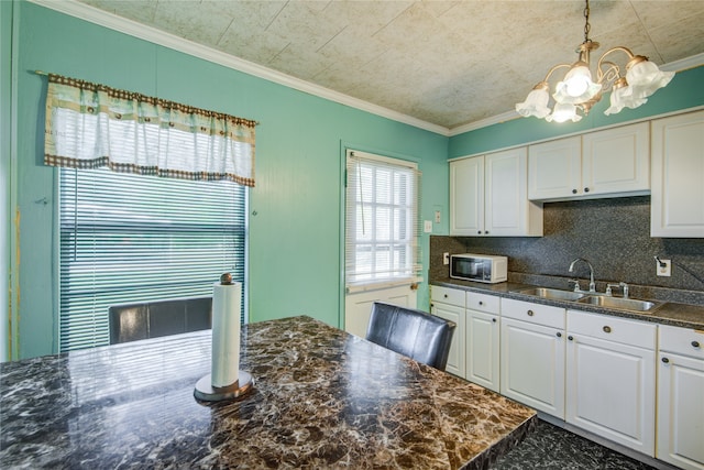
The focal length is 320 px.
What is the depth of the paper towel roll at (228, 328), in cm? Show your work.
Edge pixels: (227, 283), (224, 387)
Physical size ≈ 29.5 cm
Size in pixels = √((227 − 224)² + (387 − 283)²) = 104 px
Distance = focal length × physical size / size in pixels = 320 × 29.5 / 104 = 90.8 cm
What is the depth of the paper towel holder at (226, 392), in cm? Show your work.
Edge pixels: (193, 390), (253, 383)
Physical size ≈ 17.2 cm
Size in pixels = √((253 − 193)² + (390 − 383)²) = 60 px
Distance = focal length × physical size / size in pixels = 320 × 17.2 / 60 = 91.7 cm
